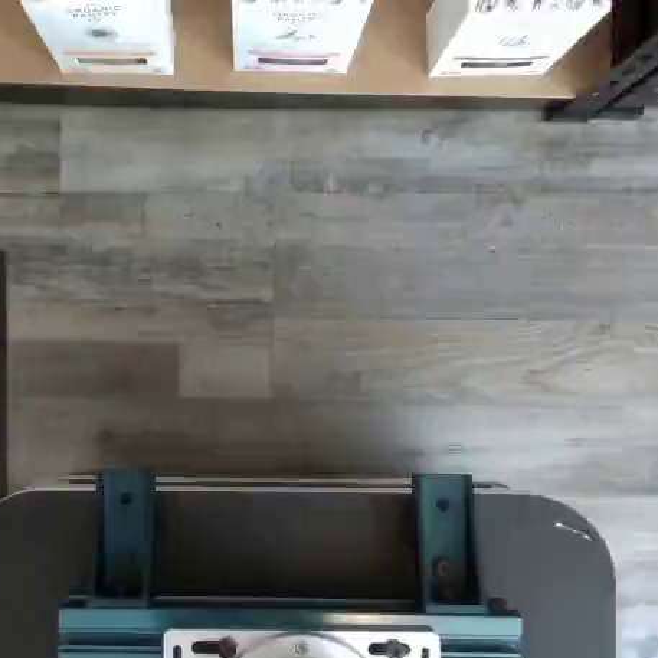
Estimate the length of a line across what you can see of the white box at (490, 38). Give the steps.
Physical span ≈ 14.4 cm
Endpoints: (428, 38), (580, 38)
Span in the image = 580 − 428 = 152 px
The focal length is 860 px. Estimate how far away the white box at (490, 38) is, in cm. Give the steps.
Depth = focal length × physical span ÷ span in the image = 860 × 14.4 ÷ 152 = 81.5 cm
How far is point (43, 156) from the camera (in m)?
1.003
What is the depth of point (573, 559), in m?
0.656
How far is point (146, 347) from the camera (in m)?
0.997
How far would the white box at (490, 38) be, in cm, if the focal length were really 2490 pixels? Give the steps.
Depth = focal length × physical span ÷ span in the image = 2490 × 14.4 ÷ 152 = 235.9 cm
